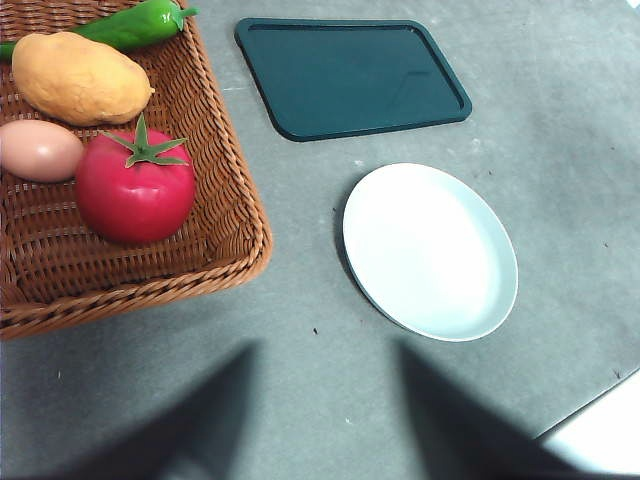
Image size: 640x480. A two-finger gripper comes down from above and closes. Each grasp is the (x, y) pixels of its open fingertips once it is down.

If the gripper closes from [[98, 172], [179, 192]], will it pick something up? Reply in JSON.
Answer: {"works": false, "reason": "too_narrow"}

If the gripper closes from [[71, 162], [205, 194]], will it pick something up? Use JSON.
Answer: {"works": true}

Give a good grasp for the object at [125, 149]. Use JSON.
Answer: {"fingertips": [[62, 183], [204, 190]]}

